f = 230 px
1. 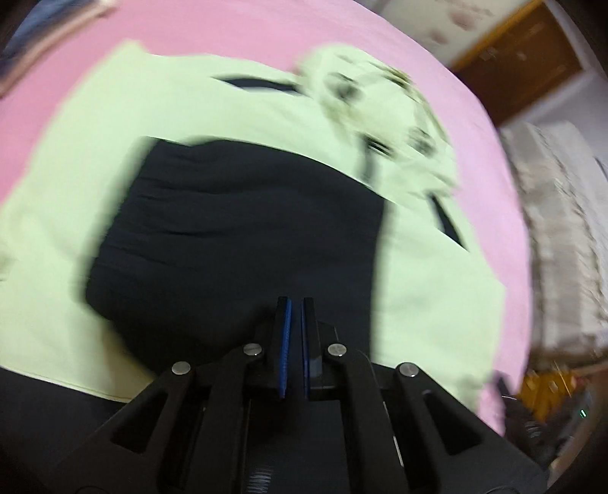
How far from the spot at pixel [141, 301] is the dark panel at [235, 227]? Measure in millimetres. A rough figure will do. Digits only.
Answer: 75
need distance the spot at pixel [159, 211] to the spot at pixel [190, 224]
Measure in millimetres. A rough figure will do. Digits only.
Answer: 24
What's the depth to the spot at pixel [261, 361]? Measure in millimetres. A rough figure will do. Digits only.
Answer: 78
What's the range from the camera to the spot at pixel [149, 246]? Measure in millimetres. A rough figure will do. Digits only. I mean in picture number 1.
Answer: 121
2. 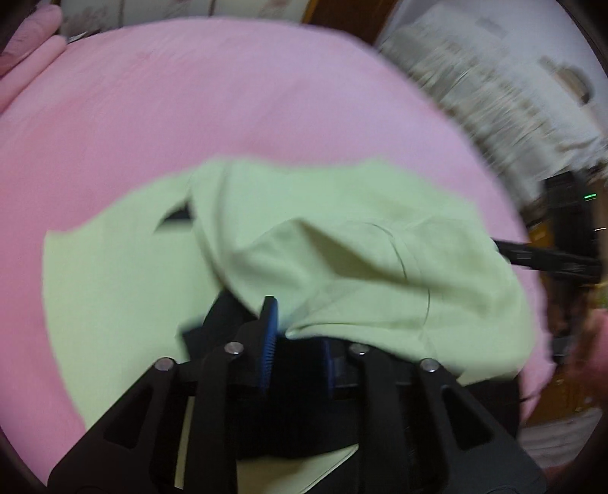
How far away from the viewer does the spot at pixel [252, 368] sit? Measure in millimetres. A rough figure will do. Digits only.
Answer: 75
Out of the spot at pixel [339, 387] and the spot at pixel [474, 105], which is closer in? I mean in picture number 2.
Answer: spot at pixel [339, 387]
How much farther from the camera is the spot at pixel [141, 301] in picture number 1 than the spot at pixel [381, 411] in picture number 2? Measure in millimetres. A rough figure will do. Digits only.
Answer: 60
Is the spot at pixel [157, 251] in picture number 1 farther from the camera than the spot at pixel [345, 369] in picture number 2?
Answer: yes
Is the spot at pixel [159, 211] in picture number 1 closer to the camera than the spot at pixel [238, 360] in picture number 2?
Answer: no
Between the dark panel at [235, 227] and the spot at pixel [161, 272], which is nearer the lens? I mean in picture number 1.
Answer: spot at pixel [161, 272]
